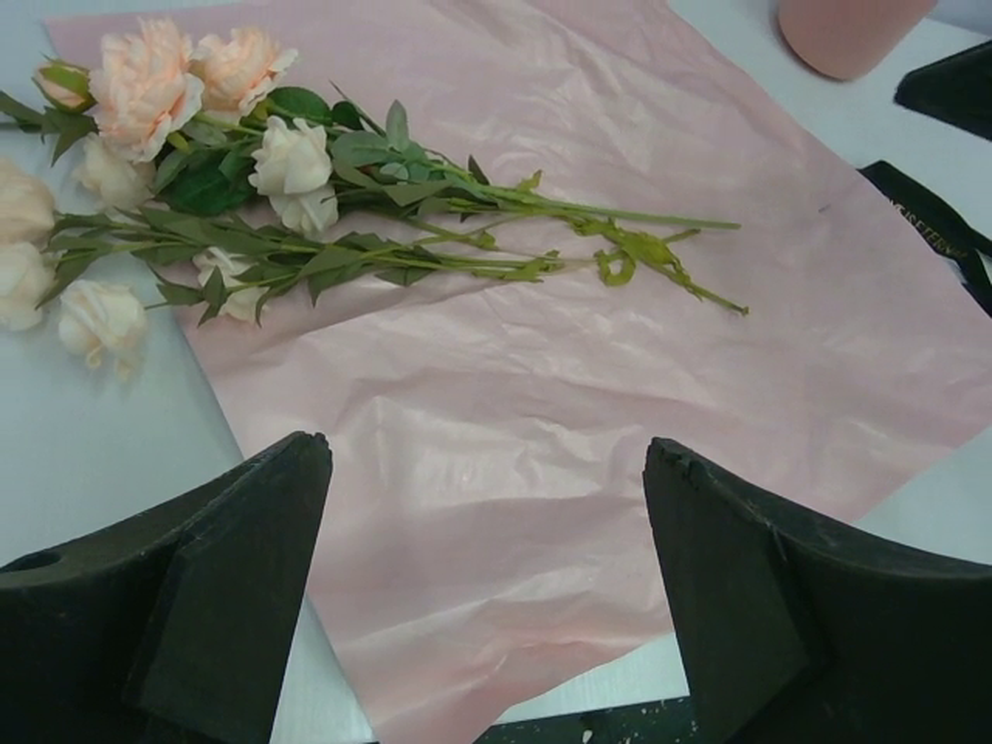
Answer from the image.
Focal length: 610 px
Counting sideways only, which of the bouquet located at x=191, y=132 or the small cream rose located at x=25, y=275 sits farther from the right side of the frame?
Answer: the small cream rose
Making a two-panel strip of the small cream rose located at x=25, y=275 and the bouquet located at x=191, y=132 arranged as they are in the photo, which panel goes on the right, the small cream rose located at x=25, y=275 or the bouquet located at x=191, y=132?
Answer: the bouquet
